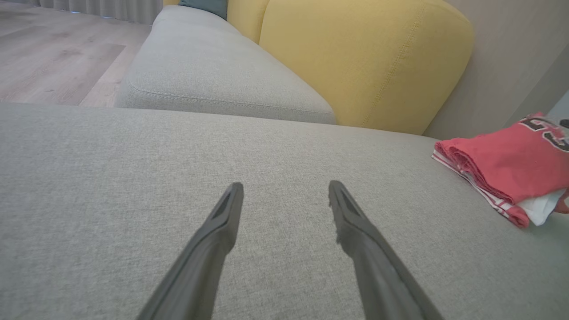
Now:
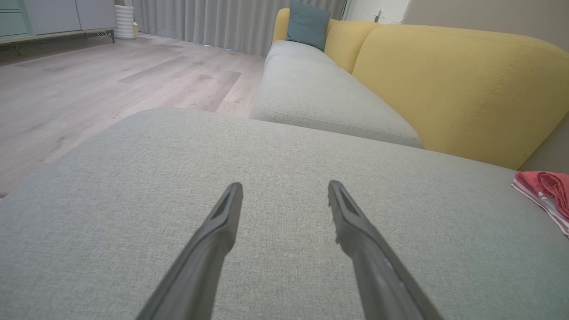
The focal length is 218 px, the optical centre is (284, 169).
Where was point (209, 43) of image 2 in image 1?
[78, 9]
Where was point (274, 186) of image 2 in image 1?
[79, 258]
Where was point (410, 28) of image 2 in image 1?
out of view
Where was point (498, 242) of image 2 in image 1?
[449, 248]
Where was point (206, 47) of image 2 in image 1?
[74, 14]
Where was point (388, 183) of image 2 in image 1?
[306, 190]
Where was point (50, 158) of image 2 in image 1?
out of view
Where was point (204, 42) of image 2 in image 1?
[71, 8]
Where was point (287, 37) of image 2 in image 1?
[180, 2]
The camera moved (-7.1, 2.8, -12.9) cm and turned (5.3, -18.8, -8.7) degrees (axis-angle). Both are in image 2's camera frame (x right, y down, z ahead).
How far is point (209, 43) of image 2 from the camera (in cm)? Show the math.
Match in image 1: (78, 9)
Lens distortion: too large to triangulate
Depth ~ 329.2 cm
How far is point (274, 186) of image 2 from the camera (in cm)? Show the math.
Match in image 1: (79, 258)
Lens distortion: too large to triangulate
Depth ~ 27.9 cm
